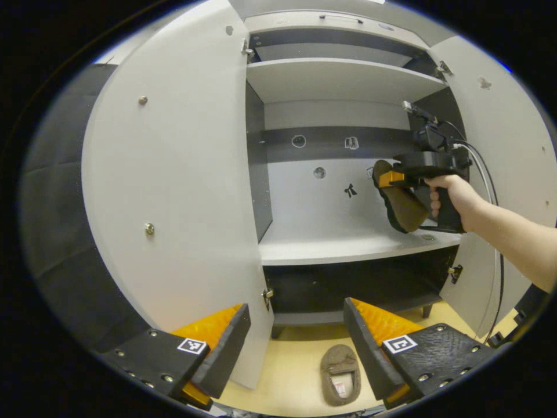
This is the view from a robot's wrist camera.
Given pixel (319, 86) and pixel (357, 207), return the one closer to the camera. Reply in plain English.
Pixel (319, 86) sits closer.
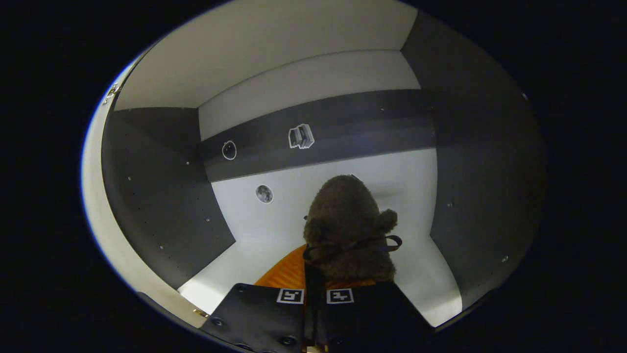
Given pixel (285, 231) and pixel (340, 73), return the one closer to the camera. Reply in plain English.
Pixel (340, 73) sits closer.
